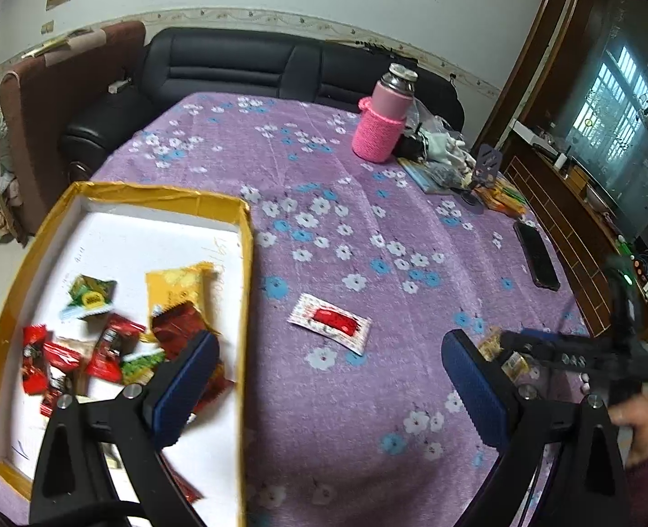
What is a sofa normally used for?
It is normally used for sitting or lounging on.

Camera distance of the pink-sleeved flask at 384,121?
412 mm.

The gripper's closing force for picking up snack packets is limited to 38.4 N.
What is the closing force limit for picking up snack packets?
38.4 N

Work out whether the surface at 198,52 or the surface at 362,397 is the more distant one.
The surface at 198,52.

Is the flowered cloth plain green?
No, it's purple.

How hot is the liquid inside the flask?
The photo can't show the temperature of anything inside the flask, so I can't tell.

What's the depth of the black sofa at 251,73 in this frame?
1103 mm.

